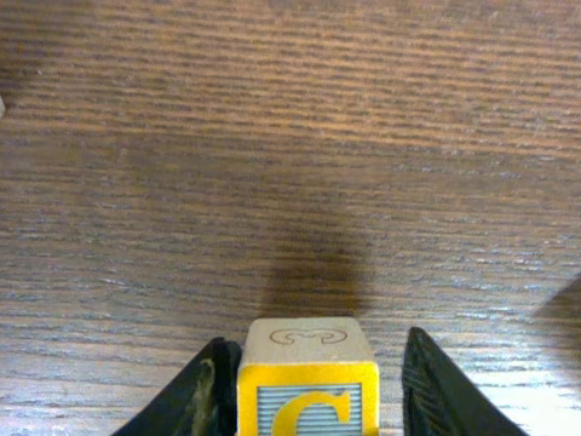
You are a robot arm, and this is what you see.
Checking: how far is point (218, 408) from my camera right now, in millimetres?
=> 86 mm
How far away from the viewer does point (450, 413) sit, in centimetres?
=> 6.3 cm
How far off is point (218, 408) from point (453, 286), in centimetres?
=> 7.2 cm
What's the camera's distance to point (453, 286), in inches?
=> 4.5 in
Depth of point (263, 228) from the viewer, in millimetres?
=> 114 mm
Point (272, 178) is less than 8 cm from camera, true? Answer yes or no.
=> no
